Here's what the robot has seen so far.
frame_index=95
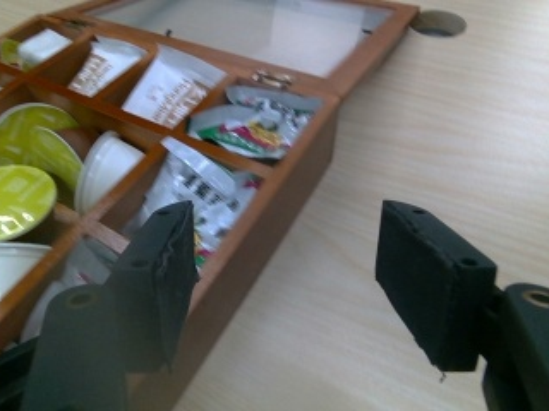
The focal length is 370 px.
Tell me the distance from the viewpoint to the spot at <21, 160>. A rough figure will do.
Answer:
~22 centimeters.
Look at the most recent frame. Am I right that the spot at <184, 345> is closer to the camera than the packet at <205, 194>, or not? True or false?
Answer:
True.
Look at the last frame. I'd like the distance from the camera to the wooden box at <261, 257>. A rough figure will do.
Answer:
~19 centimeters.
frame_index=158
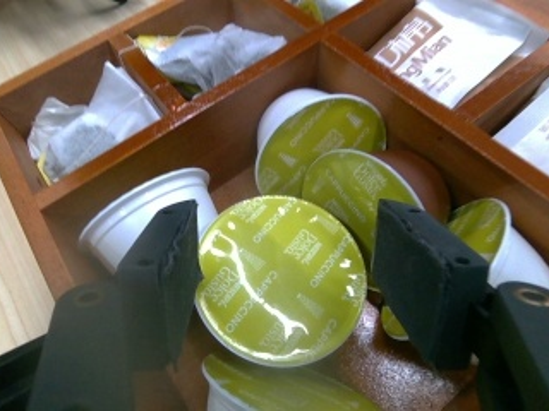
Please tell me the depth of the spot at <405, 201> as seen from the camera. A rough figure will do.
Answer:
~9 centimeters.
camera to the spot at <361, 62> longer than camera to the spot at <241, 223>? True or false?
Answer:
True.
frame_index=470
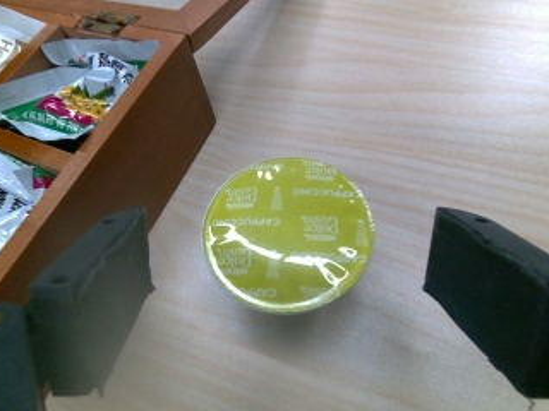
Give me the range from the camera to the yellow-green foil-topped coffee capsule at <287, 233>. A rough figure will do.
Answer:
~11 centimeters.
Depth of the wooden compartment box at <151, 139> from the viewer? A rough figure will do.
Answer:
~14 centimeters.
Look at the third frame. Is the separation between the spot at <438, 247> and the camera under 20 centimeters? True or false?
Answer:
True.
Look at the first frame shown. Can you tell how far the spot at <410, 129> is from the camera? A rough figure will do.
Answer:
~26 centimeters.
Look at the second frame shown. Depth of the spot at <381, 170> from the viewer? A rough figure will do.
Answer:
~11 centimeters.
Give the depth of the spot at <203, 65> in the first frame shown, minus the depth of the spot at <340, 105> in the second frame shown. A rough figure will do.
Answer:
10 centimeters.
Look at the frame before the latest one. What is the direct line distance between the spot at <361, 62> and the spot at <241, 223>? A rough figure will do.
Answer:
~8 centimeters.
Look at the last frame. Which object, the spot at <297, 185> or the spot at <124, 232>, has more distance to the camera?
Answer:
The spot at <297, 185>.
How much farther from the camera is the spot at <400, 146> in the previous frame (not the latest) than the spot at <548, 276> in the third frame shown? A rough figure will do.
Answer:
8 centimeters.
